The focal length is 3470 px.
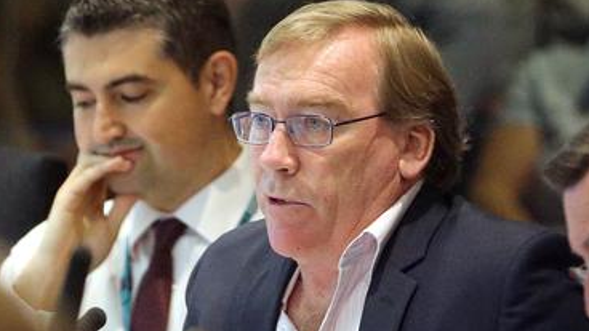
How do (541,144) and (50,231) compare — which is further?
(541,144)

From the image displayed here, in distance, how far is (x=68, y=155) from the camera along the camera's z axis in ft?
37.8

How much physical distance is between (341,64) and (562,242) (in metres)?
0.45

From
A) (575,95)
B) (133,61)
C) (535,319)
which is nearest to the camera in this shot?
(535,319)

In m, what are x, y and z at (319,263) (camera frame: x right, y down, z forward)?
(0.04, 0.15, 5.30)

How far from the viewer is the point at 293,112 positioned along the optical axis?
532cm

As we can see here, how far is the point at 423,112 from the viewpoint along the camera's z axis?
544 centimetres

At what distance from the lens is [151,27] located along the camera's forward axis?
6.65 m

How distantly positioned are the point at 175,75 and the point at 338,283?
147 centimetres

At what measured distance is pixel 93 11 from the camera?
666cm

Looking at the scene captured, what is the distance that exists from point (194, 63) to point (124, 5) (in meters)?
0.18

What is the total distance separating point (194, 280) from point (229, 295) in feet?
0.84

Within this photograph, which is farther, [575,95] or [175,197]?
[575,95]

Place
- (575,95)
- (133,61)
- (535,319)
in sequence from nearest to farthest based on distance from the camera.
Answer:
(535,319) → (133,61) → (575,95)

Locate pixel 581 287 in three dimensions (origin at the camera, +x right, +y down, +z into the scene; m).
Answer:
(0.43, 0.18, 5.14)

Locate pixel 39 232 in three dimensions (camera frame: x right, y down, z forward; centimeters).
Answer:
(-50, 13, 679)

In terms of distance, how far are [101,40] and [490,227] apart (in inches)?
58.7

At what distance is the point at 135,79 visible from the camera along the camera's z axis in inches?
260

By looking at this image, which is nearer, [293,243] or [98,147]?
[293,243]

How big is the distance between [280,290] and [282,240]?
16cm

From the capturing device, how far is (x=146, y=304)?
6.44 meters

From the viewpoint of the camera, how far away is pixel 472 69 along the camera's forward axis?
35.0 feet

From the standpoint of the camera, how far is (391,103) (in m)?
5.39
